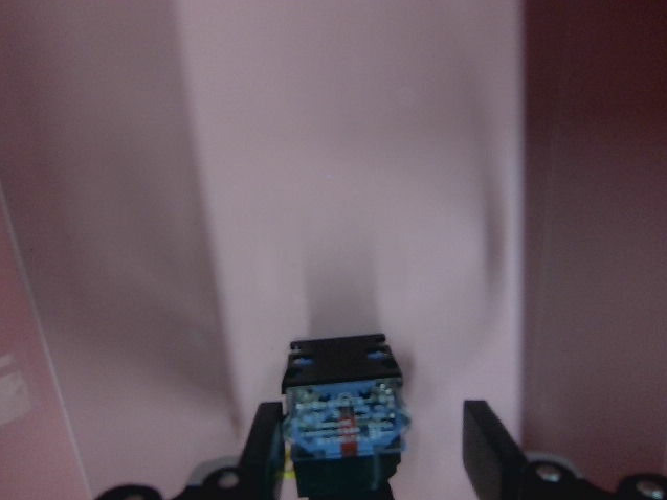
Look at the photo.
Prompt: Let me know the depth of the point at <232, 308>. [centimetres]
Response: 15.6 cm

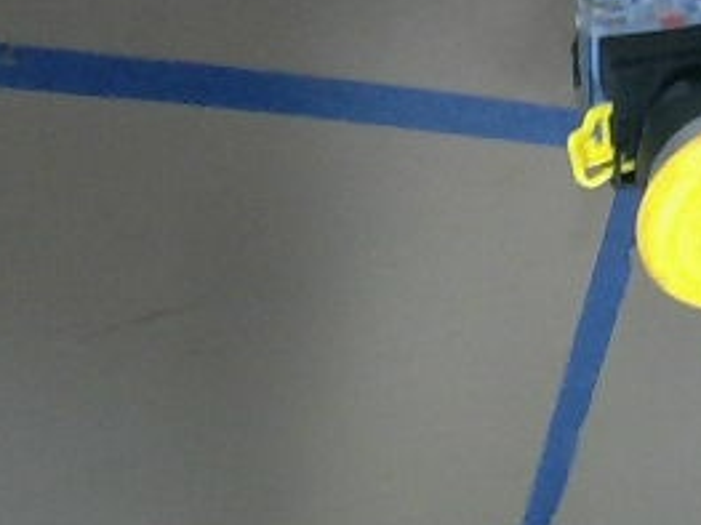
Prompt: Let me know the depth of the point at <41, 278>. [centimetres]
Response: 29.9 cm

